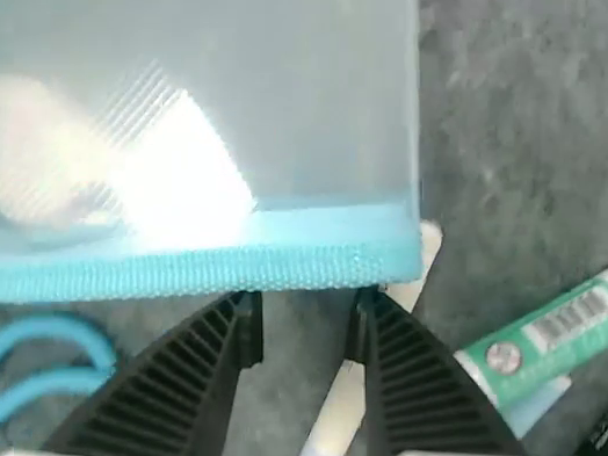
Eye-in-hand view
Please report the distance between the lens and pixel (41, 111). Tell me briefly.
Estimated at 137 millimetres.

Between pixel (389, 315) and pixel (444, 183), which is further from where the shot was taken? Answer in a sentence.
I'd go with pixel (444, 183).

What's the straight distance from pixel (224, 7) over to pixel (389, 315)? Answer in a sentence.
My estimate is 92 millimetres.

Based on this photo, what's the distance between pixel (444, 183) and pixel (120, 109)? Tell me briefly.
Straight line: 95 millimetres.

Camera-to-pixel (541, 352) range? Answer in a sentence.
Its depth is about 152 millimetres.

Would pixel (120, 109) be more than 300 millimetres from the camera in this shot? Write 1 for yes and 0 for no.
0

